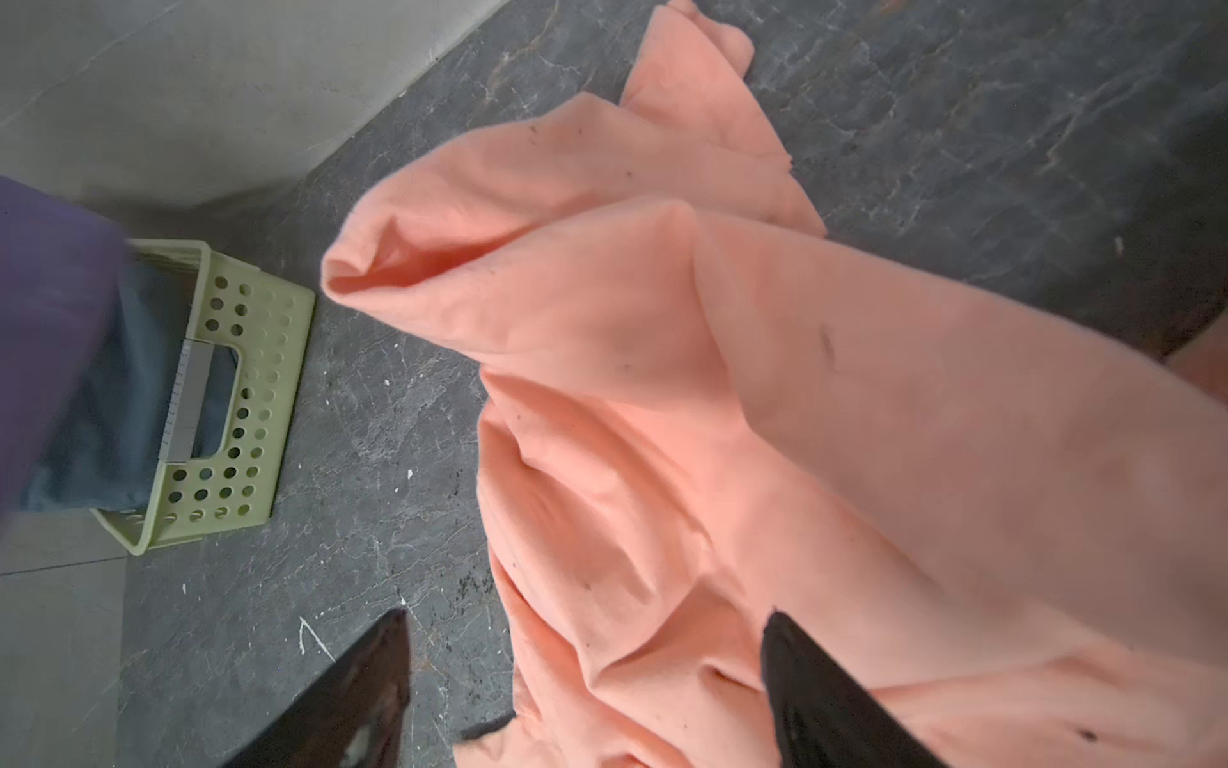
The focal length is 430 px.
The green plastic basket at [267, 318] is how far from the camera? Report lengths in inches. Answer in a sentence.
The green plastic basket at [267, 318] sits 14in from the camera.
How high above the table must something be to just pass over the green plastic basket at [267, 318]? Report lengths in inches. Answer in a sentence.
The top of the green plastic basket at [267, 318] is 3in above the table.
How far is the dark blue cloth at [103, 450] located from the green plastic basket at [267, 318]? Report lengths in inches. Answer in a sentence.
The dark blue cloth at [103, 450] and the green plastic basket at [267, 318] are 6in apart.
